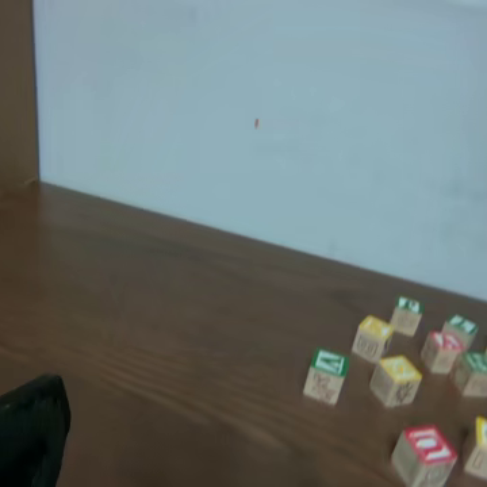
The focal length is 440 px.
Operator: Which side edge of the image is the yellow-faced cube at (395,383) close to, left or right?
Robot: right
Operator: If each half of the frame held a separate inventory, which half's inventory, left or right, would contain the yellow-faced cube at (395,383)?
Robot: right
Operator: Would cropping away the right half of the photo leave the green-lettered cube at (329,367) in it?
Robot: no
